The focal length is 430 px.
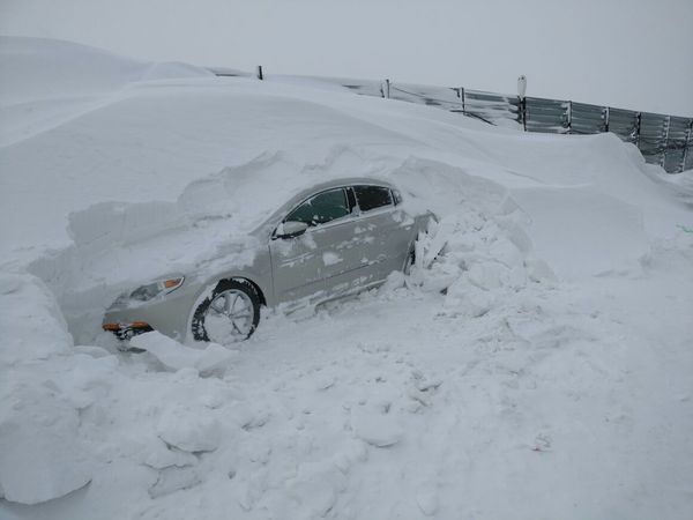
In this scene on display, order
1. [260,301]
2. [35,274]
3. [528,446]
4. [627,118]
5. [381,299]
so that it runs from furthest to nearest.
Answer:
[627,118], [381,299], [260,301], [35,274], [528,446]

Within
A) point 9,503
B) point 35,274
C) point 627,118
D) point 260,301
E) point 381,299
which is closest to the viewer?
point 9,503

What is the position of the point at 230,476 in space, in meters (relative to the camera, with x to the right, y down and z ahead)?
(-0.69, 1.29, 2.56)

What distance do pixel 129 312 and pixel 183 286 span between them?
1.73 feet

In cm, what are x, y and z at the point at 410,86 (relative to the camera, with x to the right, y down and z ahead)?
(228, -619, 1537)

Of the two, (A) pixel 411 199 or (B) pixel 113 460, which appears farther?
(A) pixel 411 199

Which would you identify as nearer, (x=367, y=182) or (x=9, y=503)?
(x=9, y=503)

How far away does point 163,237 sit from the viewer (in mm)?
5191

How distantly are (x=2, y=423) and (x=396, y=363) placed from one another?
283cm

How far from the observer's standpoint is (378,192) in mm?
5797

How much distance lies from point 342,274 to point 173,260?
1.95 m

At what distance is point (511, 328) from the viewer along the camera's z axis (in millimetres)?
4355

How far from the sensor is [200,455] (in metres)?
2.62

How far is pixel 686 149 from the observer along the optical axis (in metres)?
19.9

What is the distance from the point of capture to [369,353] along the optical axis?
4.25 meters

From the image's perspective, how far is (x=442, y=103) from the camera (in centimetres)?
1539

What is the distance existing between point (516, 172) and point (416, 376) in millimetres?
6517

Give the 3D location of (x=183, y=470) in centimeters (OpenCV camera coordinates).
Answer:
(-95, 123, 251)

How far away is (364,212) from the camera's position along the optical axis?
5594 millimetres

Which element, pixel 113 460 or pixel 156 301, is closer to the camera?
pixel 113 460

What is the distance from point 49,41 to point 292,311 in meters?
12.2

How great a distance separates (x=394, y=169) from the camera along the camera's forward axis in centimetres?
700

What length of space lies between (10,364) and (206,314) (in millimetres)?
1895
